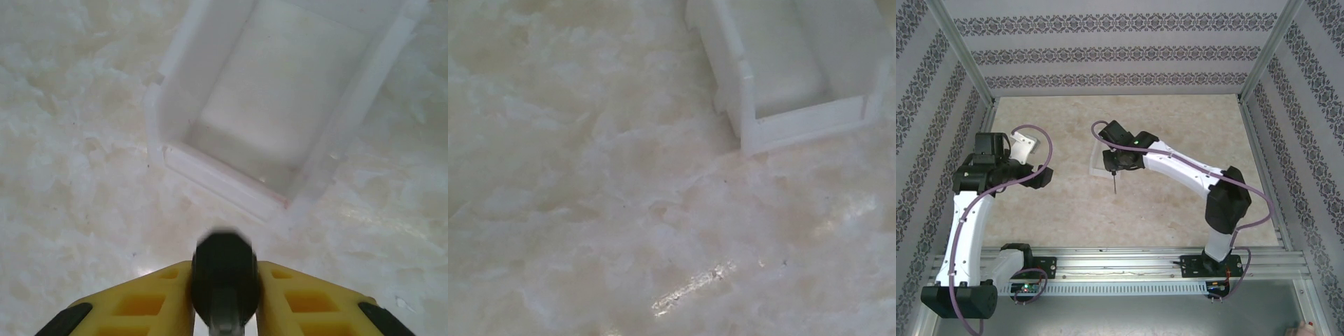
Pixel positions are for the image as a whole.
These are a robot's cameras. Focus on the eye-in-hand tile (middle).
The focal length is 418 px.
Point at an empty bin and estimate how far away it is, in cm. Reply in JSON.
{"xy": [742, 88], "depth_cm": 29.9}
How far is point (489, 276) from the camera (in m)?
0.329
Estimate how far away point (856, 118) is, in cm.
33.8
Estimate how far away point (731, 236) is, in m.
0.345
